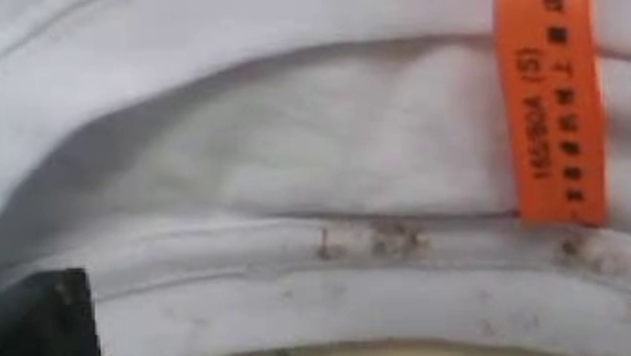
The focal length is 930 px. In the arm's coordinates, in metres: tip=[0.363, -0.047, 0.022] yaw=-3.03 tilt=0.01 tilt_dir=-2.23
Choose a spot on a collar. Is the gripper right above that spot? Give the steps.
Collar: at (409, 256)
Spot straight below the gripper: (452, 204)
Offset right in the image ~ -0.007 m
Offset up in the image ~ -0.010 m
Image right, in the arm's axes = (cos(yaw), sin(yaw)) = (cos(-3.03), sin(-3.03)) = (-0.994, -0.111)
Image up, in the arm's axes = (-sin(yaw), cos(yaw)) = (0.111, -0.994)
Move = offset right * image right + offset up * image up = -0.007 * (-0.994, -0.111) + (-0.010) * (0.111, -0.994) = (0.006, 0.011) m
New position = tip + move = (0.363, -0.047) + (0.006, 0.011) = (0.369, -0.036) m
Length of the move = sqrt(0.006**2 + 0.011**2) = 0.013 m
Lined up (within 0.02 m)? 0.013 < 0.02, so yes
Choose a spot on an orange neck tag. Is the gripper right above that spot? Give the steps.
Orange neck tag: at (548, 86)
Spot straight below the gripper: (452, 204)
Offset right in the image ~ 0.014 m
Offset up in the image ~ 0.024 m
Image right, in the arm's axes = (cos(yaw), sin(yaw)) = (cos(-3.03), sin(-3.03)) = (-0.994, -0.111)
Image up, in the arm's axes = (-sin(yaw), cos(yaw)) = (0.111, -0.994)
Move = offset right * image right + offset up * image up = 0.014 * (-0.994, -0.111) + 0.024 * (0.111, -0.994) = (-0.011, -0.025) m
New position = tip + move = (0.363, -0.047) + (-0.011, -0.025) = (0.352, -0.072) m
Length of the move = sqrt((-0.011)**2 + (-0.025)**2) = 0.027 m
Lined up (within 0.02 m)? 0.027 >= 0.02, so no
